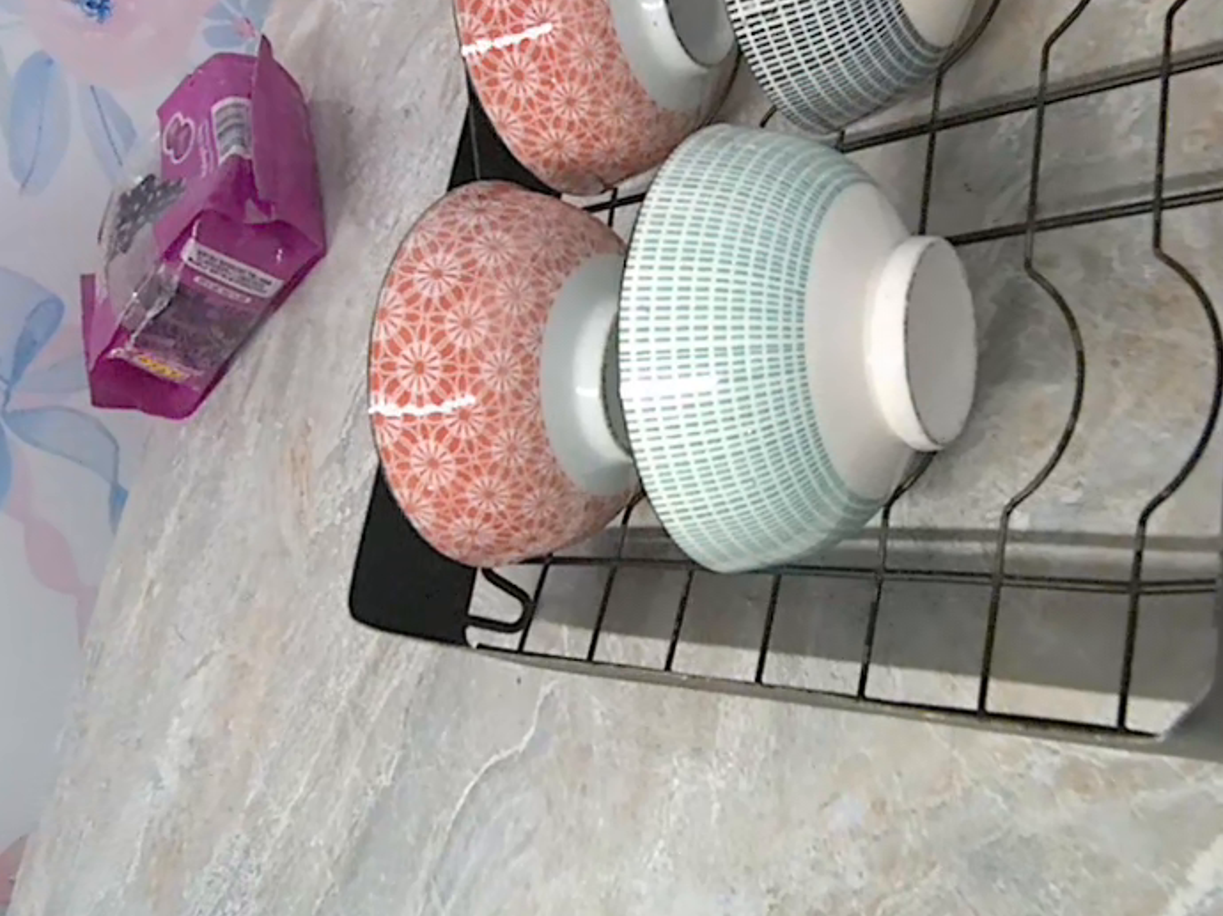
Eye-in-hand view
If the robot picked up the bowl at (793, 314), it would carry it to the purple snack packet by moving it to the left in the frame.
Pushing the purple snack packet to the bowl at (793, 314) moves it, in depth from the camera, closer
